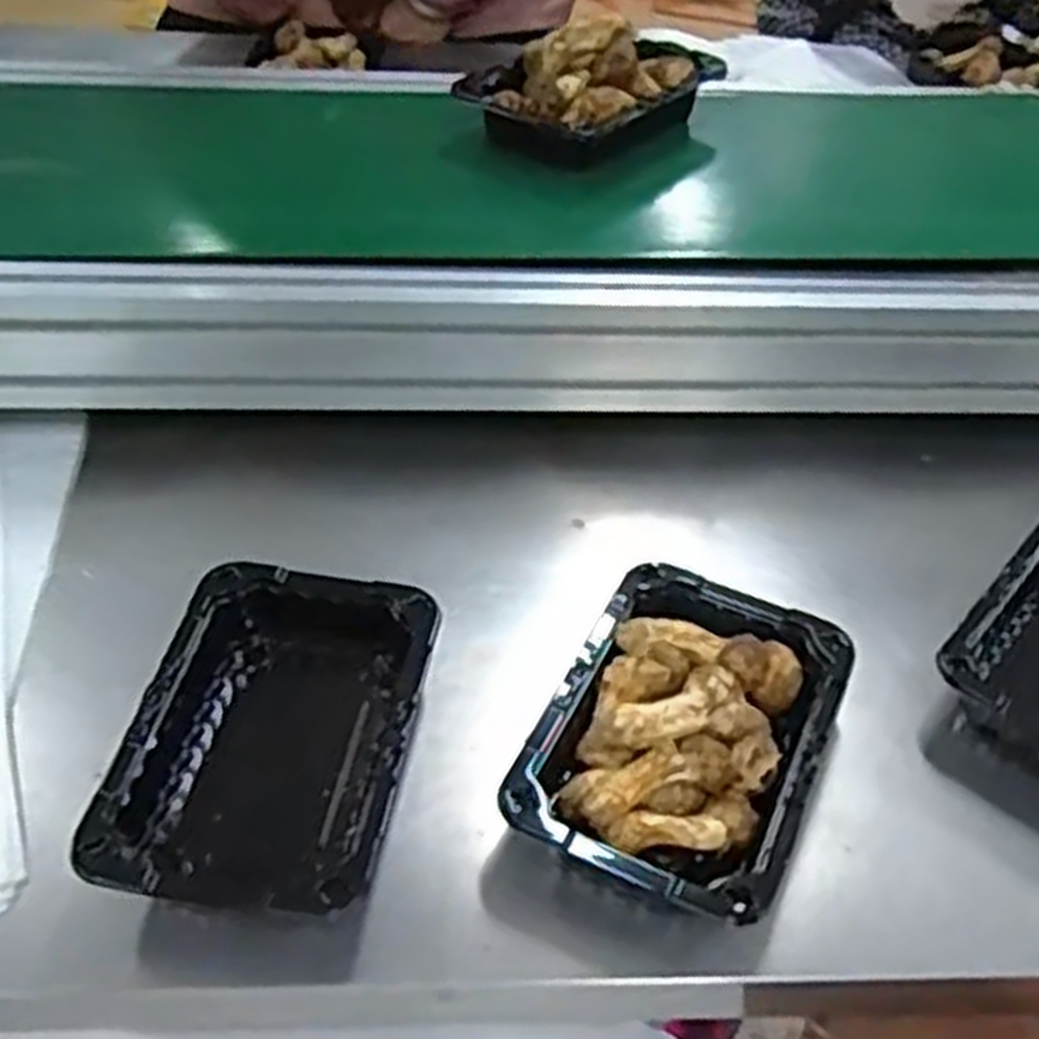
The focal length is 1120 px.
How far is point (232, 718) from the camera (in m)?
0.514
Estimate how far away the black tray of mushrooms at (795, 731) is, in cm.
55.2
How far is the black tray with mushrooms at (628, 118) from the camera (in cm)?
79.1
